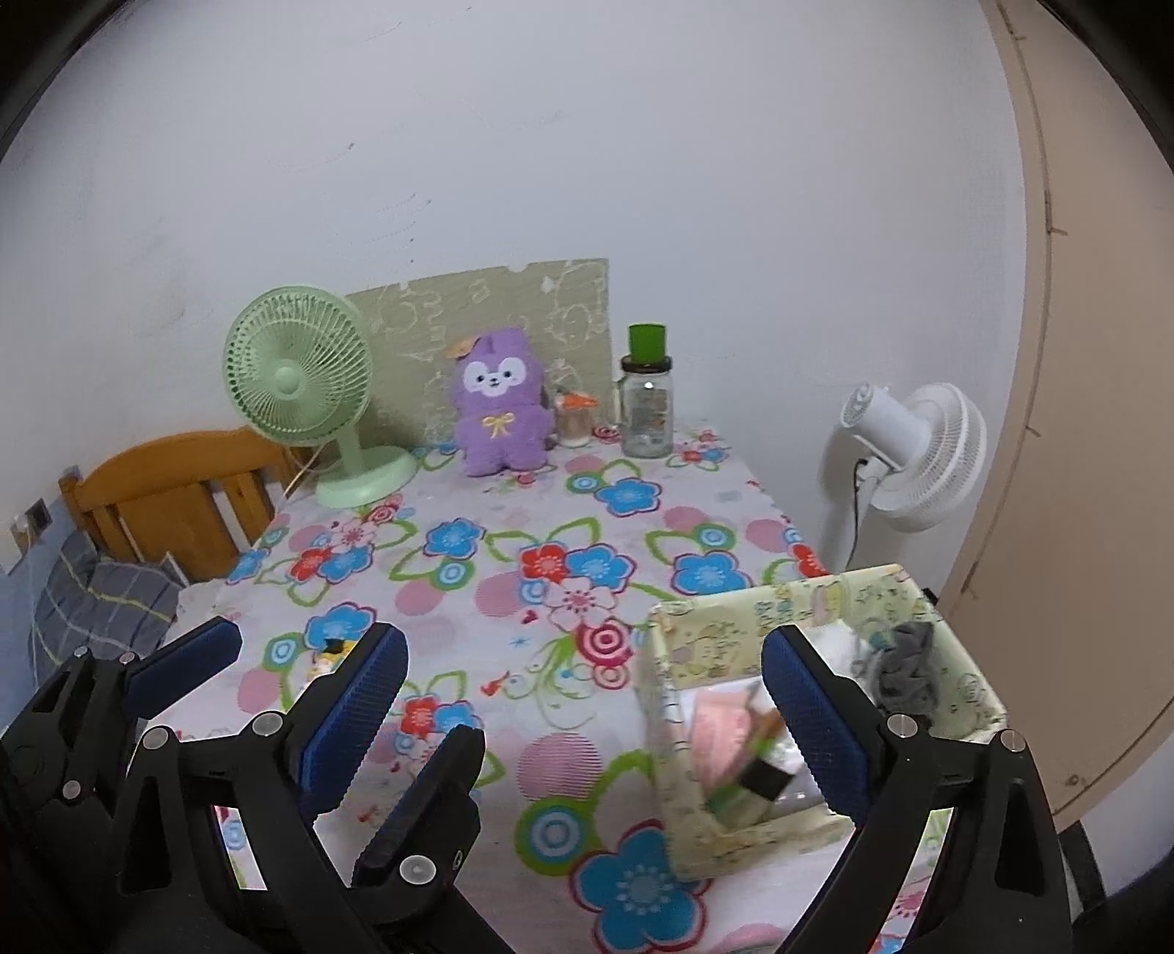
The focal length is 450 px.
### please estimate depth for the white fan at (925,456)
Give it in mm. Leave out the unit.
612

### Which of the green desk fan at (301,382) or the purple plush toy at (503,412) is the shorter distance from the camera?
green desk fan

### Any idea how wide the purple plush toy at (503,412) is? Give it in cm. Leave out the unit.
13.1

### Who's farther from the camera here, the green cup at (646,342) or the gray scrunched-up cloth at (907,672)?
green cup

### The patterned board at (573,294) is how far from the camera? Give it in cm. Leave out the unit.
66.1

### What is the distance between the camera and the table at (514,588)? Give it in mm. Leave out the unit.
437

